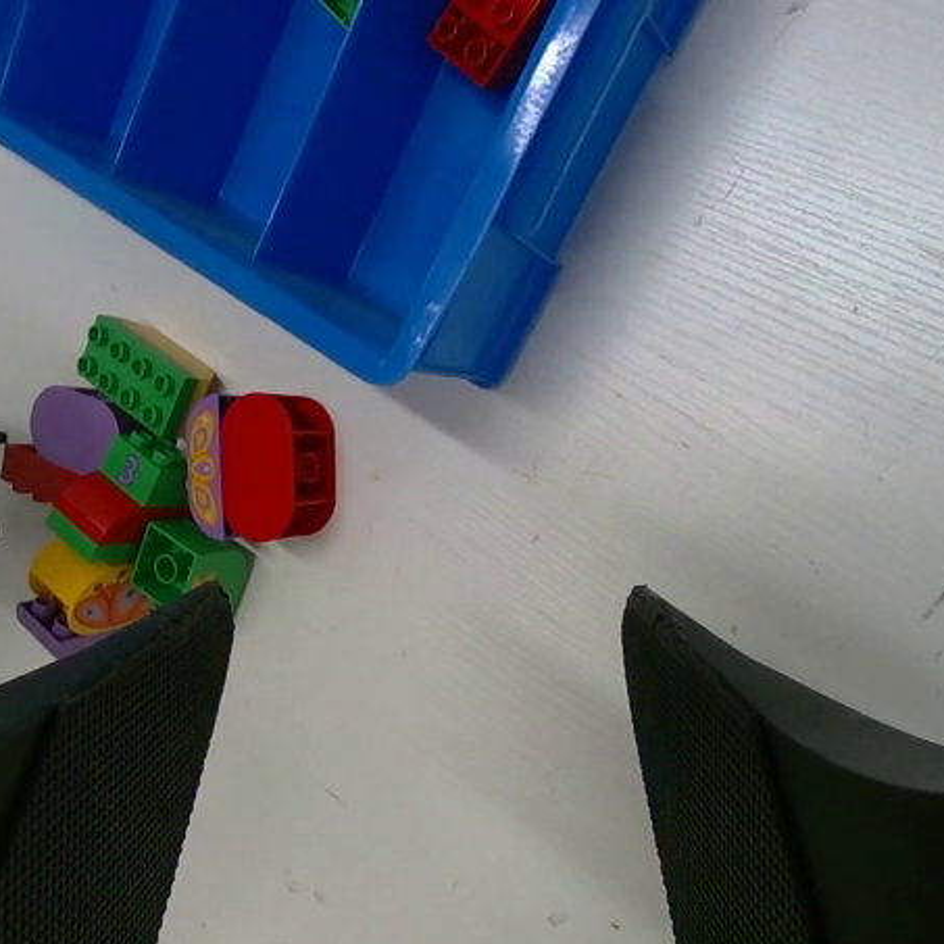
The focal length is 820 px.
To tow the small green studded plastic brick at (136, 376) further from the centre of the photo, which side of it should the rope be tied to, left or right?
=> left
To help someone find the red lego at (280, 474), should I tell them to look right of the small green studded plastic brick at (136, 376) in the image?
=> yes
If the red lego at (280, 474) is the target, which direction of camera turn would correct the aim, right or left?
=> left
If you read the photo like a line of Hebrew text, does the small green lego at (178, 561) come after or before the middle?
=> after
